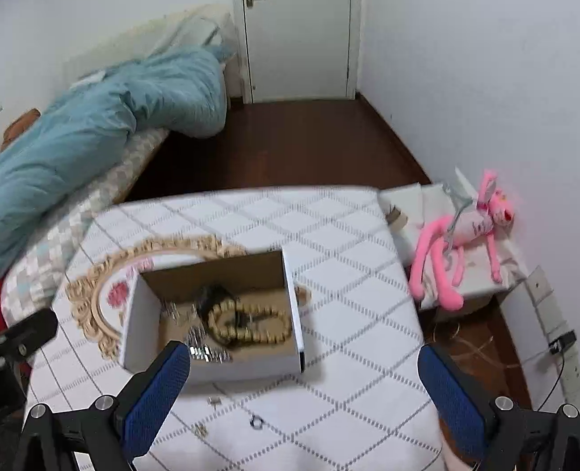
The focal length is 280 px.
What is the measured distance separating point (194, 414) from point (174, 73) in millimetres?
1329

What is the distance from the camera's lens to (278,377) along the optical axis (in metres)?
0.263

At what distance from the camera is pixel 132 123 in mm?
661

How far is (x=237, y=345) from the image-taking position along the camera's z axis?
287mm

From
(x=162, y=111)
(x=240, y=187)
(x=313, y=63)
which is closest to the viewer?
(x=162, y=111)

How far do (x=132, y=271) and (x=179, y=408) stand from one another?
0.226 metres

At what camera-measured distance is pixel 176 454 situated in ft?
0.655

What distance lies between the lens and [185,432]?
0.219 meters

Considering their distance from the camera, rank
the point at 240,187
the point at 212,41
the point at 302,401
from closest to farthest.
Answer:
the point at 302,401 < the point at 240,187 < the point at 212,41

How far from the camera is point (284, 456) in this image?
0.203m

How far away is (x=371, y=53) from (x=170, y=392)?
2.103 m

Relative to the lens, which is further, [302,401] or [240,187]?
[240,187]

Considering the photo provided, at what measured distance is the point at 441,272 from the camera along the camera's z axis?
0.599m

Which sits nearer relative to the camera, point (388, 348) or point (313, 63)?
point (388, 348)

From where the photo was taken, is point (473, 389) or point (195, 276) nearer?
point (473, 389)

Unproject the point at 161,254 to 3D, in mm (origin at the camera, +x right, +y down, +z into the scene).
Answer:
(-200, 25, 397)

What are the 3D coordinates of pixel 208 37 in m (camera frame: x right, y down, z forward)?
(-0.595, -1.429, 1.535)

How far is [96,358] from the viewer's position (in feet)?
0.899

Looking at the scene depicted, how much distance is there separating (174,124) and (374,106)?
1.444 m

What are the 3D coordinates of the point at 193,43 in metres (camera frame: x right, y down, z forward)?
(-0.703, -1.410, 1.550)

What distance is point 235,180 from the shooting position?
128.7 cm

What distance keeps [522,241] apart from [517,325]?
24.3 centimetres

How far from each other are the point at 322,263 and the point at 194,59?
1.466 m
